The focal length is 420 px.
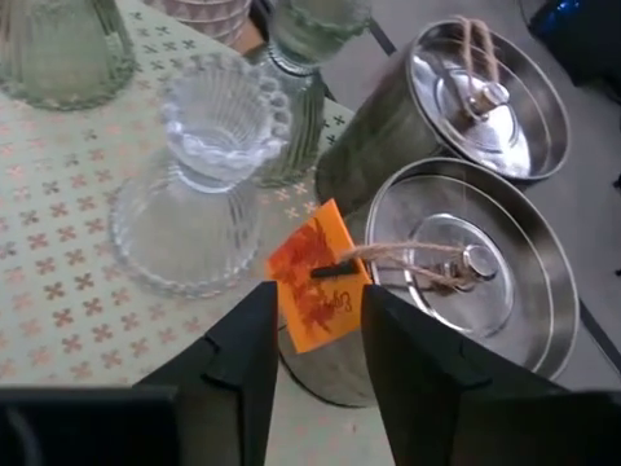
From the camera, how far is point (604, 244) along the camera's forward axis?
1.94 meters

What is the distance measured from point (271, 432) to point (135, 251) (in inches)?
3.71

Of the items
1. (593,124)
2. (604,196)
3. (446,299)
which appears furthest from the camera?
(593,124)

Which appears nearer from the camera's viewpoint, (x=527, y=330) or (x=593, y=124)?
(x=527, y=330)

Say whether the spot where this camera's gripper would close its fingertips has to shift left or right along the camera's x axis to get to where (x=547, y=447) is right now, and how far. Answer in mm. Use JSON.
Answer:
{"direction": "right", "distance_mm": 20}

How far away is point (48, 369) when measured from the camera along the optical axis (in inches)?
5.79

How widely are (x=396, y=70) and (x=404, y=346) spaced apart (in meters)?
0.13

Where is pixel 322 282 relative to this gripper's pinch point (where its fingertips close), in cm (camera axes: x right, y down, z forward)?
(-0.1, -0.4, 1.6)

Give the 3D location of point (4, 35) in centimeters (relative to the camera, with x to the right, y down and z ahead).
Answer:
(-13.9, -8.9, 18.1)

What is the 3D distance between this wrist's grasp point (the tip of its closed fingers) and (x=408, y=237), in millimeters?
41

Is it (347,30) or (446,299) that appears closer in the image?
(446,299)

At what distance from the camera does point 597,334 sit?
1.72 metres

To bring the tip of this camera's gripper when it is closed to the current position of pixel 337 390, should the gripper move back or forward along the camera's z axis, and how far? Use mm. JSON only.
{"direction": "forward", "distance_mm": 64}

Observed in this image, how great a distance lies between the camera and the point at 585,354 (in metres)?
1.66

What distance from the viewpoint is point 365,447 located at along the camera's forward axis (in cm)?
18.4

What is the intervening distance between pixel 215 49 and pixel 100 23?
6.8cm

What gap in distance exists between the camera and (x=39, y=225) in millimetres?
165

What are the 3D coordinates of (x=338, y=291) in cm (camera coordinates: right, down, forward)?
(0.8, 1.7, 12.1)

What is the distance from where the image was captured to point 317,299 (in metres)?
0.13

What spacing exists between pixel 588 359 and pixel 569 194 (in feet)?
2.42

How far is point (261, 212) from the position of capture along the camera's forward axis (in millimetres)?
209

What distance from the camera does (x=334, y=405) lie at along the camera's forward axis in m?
0.18

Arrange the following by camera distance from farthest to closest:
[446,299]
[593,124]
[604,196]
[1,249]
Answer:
[593,124]
[604,196]
[1,249]
[446,299]

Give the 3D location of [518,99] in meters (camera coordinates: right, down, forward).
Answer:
(0.085, -0.055, 0.177)

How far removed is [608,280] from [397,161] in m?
2.10

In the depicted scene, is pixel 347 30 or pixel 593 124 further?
pixel 593 124
